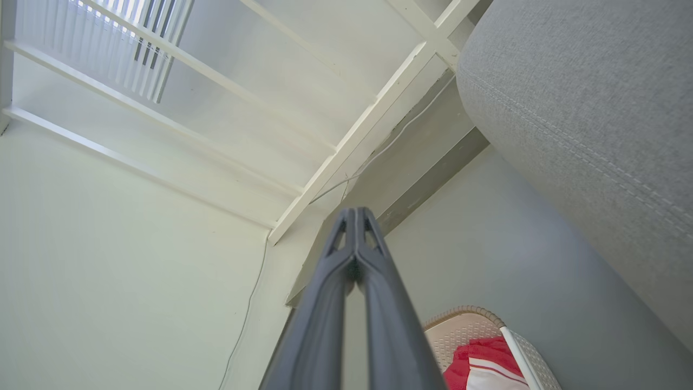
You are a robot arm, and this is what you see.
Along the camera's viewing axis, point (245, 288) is 92.2 cm out.
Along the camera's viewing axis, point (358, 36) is 79.2 cm out.
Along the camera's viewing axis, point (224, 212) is 89.4 cm out.
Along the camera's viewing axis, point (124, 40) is 64.8 cm out.
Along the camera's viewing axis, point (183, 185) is 81.3 cm out.
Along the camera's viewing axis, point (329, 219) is 103.9 cm out.
